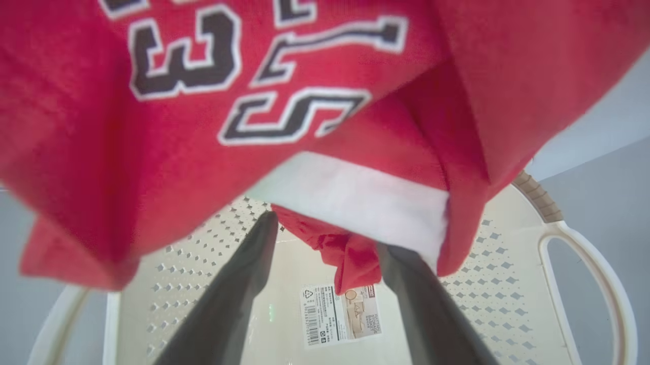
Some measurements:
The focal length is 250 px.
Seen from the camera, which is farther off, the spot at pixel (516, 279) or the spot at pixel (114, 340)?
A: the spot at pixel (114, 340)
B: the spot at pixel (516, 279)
B: the spot at pixel (516, 279)
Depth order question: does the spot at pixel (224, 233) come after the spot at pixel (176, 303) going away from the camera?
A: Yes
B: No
A: Yes
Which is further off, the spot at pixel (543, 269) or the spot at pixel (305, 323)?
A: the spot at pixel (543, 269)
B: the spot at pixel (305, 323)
B: the spot at pixel (305, 323)
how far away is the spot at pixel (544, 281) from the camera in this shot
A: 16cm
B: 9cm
A: 16cm
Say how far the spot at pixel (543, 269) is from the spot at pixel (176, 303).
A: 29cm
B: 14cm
A: 29cm
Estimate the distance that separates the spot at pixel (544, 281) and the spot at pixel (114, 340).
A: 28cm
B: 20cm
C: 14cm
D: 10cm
A: 28cm
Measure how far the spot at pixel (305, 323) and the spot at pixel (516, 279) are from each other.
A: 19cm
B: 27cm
A: 19cm
